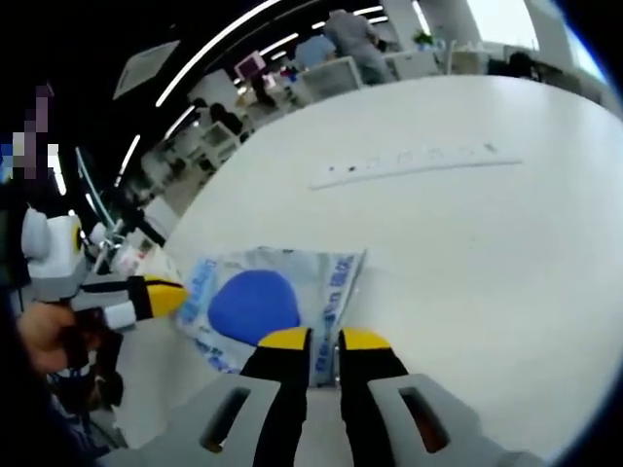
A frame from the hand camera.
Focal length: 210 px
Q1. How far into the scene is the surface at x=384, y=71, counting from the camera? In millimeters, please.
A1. 1636 mm.

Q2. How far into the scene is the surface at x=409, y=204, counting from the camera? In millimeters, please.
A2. 190 mm.

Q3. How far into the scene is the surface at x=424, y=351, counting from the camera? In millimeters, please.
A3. 107 mm.

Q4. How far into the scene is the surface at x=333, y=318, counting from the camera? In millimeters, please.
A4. 127 mm.

